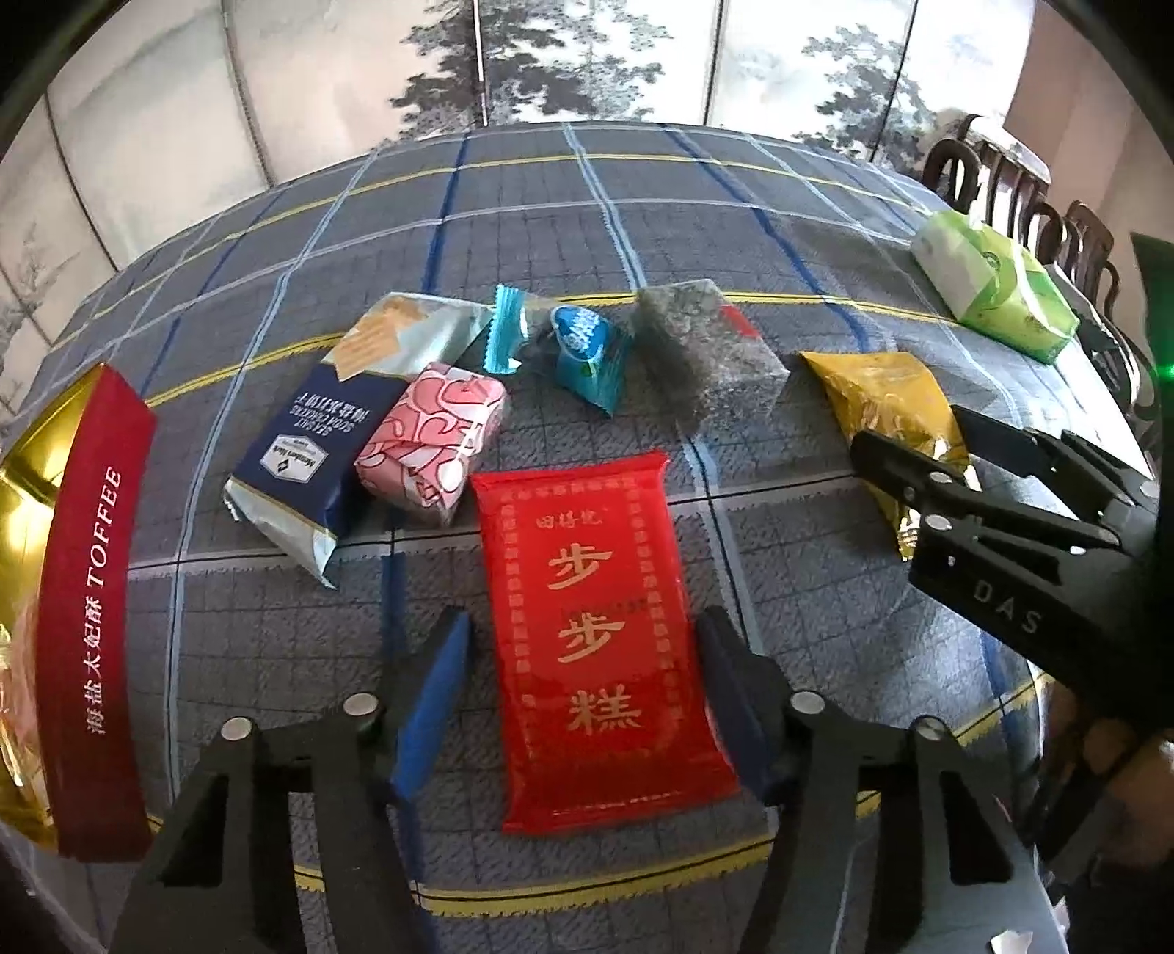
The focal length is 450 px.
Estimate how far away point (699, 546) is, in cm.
13.7
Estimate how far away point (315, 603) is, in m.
0.124
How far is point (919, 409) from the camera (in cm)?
14.5
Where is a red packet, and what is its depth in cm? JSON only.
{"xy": [605, 726], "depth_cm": 9.9}
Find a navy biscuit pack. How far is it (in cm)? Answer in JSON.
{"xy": [295, 485], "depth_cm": 12.6}
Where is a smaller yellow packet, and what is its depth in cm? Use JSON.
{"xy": [886, 392], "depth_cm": 14.9}
